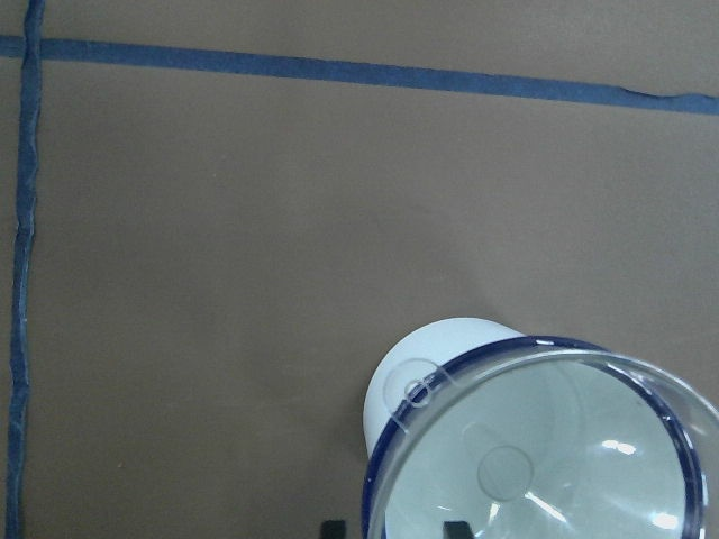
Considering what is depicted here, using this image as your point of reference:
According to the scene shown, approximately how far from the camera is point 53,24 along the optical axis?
0.799ft

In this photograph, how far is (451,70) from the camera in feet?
0.84

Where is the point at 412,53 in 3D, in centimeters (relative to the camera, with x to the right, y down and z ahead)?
(2.6, -10.7, 25.5)

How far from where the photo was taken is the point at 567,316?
0.27 meters

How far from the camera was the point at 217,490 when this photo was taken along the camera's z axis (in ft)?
0.85

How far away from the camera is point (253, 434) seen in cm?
25.8

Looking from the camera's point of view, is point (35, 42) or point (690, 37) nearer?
point (35, 42)

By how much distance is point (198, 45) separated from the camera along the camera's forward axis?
0.25 meters

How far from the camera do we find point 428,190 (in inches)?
10.16

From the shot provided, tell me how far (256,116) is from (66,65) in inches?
3.59

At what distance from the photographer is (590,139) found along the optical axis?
0.26m

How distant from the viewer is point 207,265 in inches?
9.95

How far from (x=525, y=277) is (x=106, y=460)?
22.5 cm

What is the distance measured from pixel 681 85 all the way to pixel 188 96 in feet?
0.81

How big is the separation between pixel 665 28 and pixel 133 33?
262 millimetres

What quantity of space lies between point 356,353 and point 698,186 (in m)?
0.19

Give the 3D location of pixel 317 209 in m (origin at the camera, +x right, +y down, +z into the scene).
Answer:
(-0.021, -0.031, 0.255)

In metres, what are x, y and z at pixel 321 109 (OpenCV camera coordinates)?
(-0.018, -0.079, 0.253)

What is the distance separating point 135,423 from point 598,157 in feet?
0.87
